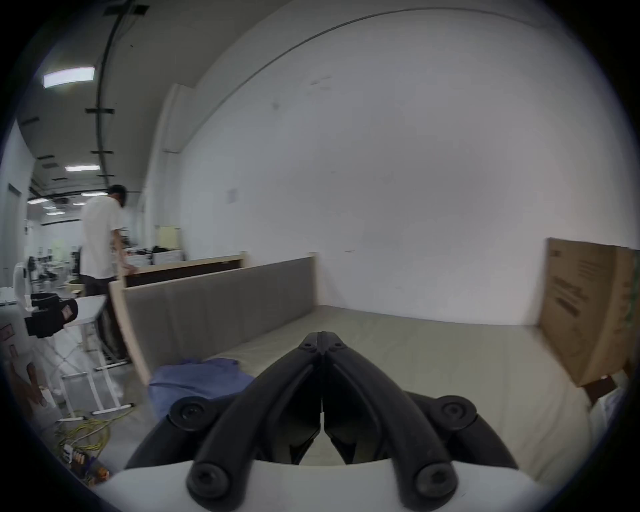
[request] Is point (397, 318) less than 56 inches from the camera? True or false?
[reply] True.
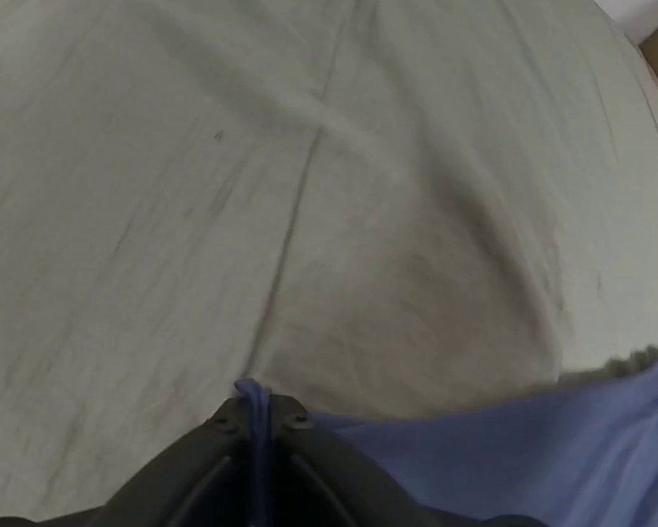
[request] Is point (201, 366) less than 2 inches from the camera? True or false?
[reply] False.
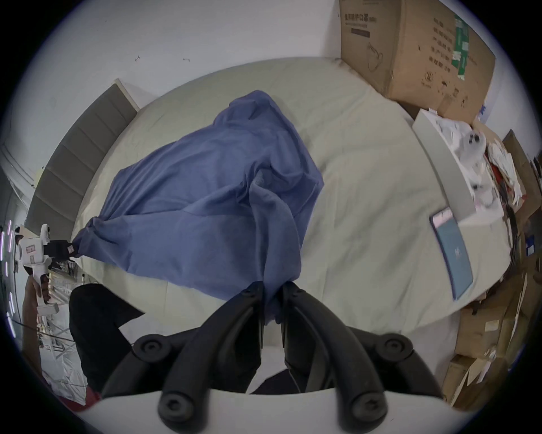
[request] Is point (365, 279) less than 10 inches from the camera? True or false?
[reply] True.
